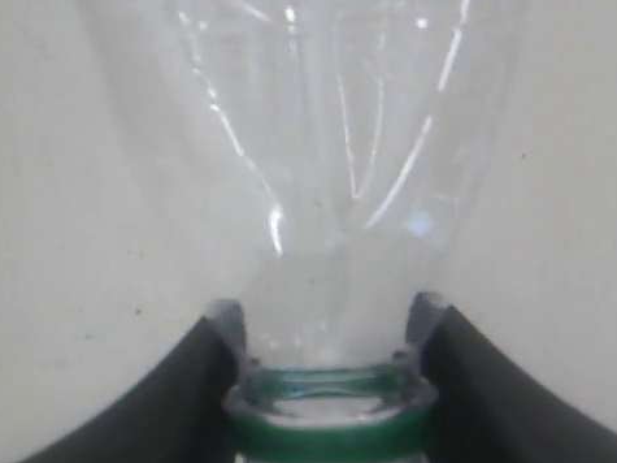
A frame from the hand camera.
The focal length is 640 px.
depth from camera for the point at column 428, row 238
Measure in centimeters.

Its depth is about 18.3 centimeters.

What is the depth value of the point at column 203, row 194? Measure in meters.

The point at column 203, row 194 sits about 0.192 meters away.

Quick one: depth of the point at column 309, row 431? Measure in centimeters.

It's 9.7 centimeters away.

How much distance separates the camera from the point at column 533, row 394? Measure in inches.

I'd say 3.4 inches.

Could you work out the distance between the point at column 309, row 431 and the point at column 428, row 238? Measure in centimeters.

Best guess: 9.7 centimeters.

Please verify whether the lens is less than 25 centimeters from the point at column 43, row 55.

yes

